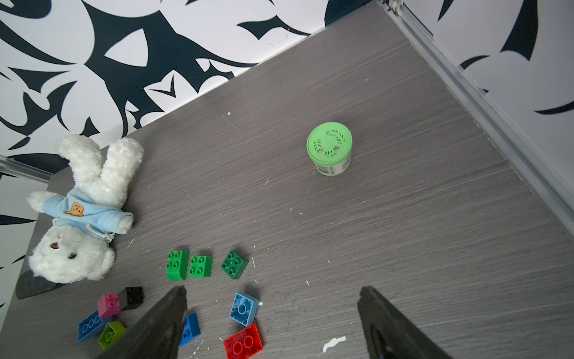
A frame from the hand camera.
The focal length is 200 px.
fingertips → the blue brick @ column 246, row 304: 24.0 cm
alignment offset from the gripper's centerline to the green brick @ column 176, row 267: 18.3 cm to the left / 20.5 cm down
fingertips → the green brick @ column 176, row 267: 33.8 cm
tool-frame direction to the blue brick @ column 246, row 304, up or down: down
